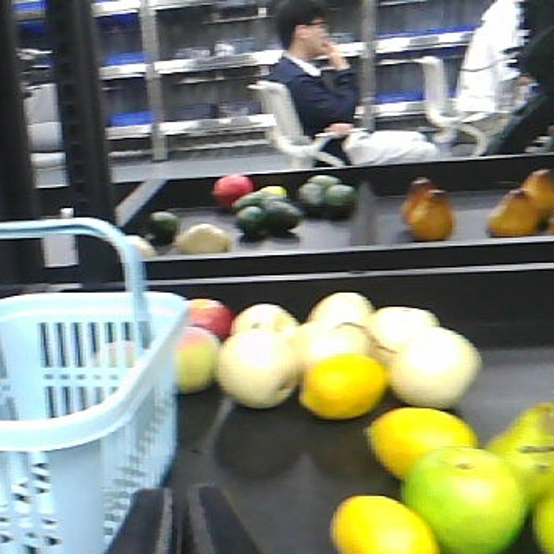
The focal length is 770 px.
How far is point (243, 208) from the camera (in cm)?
159.0
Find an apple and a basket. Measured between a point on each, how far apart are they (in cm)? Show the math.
Apple: at (259, 368), depth ≈ 77.1 cm
Basket: at (17, 426), depth ≈ 46.0 cm
Gap in the image plane ≈ 18.0 cm
Depth gap = 77.1 − 46.0 = 31.1 cm
Straight-line distance = √(gap in the image plane² + depth gap²) = √(18.0² + 31.1²) = 35.9 cm
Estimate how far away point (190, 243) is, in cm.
127.6
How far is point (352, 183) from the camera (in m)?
1.71
